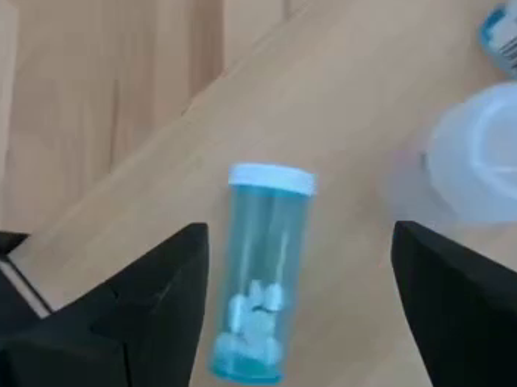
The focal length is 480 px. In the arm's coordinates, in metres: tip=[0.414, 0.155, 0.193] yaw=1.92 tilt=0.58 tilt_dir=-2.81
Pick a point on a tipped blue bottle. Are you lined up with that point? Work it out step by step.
Tipped blue bottle: at (262, 270)
Spot straight below the gripper: (288, 244)
Gap right in the picture ≈ -0.007 m
Gap up in the picture ≈ -0.008 m
Picture right, in the arm's axes = (cos(yaw), sin(yaw)) = (cos(1.92), sin(1.92)) = (-0.342, 0.940)
Picture up, in the arm's axes = (-sin(yaw), cos(yaw)) = (-0.940, -0.342)
Move = gap right × picture right + gap up × picture up = -0.007 × (-0.342, 0.940) + (-0.008) × (-0.940, -0.342) = (0.010, -0.004) m
Target = tip + move = (0.414, 0.155) + (0.010, -0.004) = (0.424, 0.151) m
Distance to move = √(0.010² + (-0.004)²) = 0.011 m
Lined up (within 0.02 m)? 0.011 < 0.02, so yes
